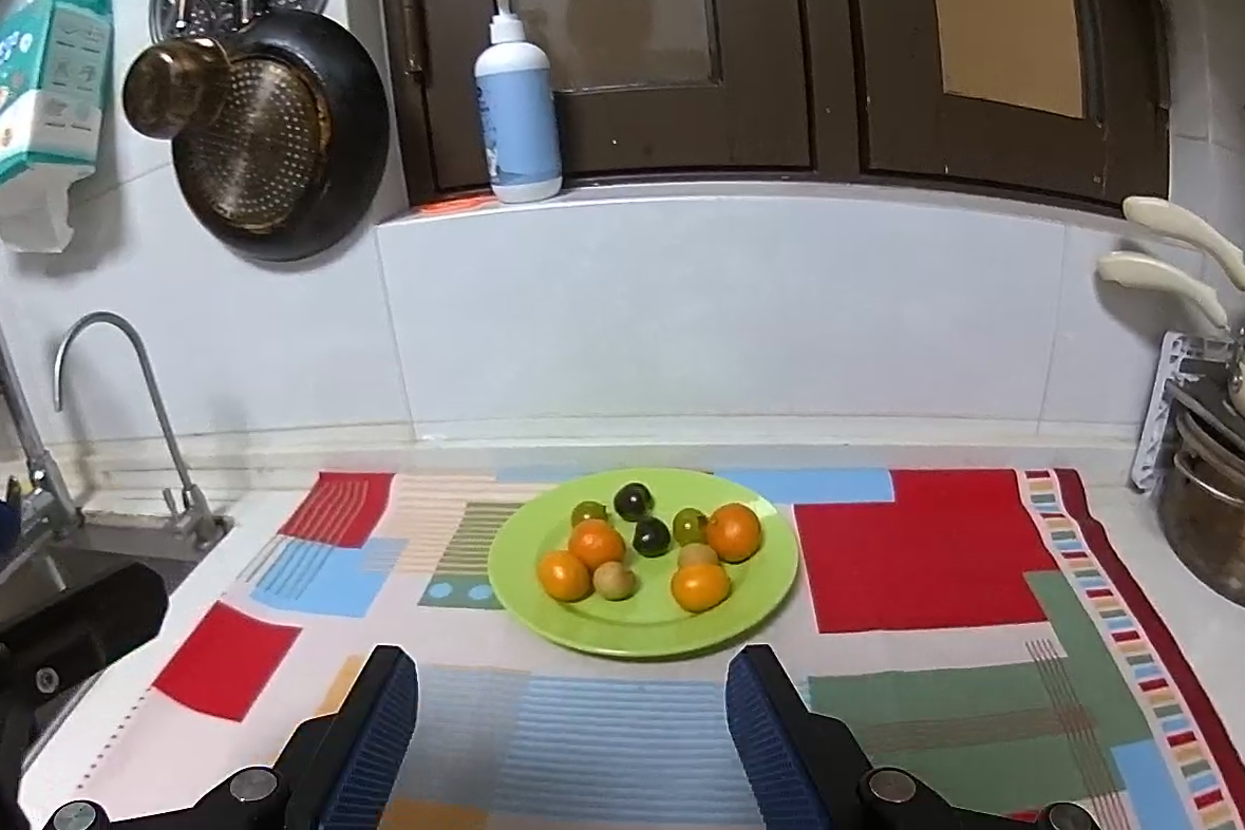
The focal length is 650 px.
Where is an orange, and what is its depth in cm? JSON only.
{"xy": [734, 530], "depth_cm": 43.4}
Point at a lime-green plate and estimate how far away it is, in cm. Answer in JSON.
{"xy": [646, 625], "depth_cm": 40.1}
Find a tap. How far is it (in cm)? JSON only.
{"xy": [48, 506], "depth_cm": 60.1}
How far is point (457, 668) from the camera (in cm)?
39.4
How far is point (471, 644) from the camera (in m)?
0.41
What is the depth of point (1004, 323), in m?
0.45
